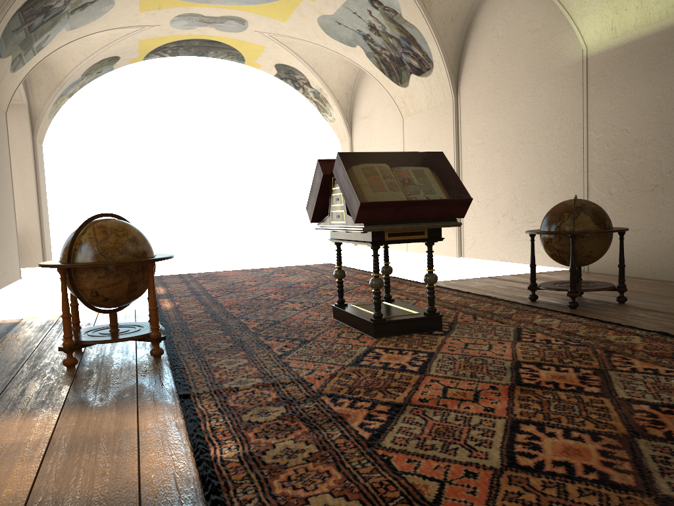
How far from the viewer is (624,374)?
4.44 metres

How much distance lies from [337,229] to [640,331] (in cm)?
328

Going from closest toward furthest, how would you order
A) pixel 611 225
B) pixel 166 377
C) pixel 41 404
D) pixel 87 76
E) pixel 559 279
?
pixel 41 404 < pixel 166 377 < pixel 611 225 < pixel 559 279 < pixel 87 76

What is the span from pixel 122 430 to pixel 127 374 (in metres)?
1.46

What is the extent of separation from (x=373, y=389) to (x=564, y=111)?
370 inches

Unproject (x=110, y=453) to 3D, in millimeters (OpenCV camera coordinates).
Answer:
(-1321, 1102, 3409)

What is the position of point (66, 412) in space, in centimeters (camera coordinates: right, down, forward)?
(-194, 106, 418)

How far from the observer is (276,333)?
6569mm

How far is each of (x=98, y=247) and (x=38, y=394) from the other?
57.3 inches

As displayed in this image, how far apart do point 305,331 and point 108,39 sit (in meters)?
15.3

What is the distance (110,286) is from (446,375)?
323cm

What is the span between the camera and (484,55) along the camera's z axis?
14138 mm

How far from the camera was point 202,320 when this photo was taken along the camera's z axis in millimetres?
7576

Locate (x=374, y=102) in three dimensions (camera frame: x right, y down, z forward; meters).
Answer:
(1.31, -5.71, 20.56)

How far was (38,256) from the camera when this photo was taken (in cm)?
1910

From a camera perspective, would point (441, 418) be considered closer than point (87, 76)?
Yes

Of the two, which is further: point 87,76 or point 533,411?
point 87,76

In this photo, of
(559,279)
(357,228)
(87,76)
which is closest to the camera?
(357,228)

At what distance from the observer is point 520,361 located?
493cm

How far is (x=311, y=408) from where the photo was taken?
156 inches

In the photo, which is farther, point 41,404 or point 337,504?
point 41,404

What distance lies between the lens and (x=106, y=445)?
139 inches

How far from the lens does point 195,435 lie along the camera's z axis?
3.57 metres
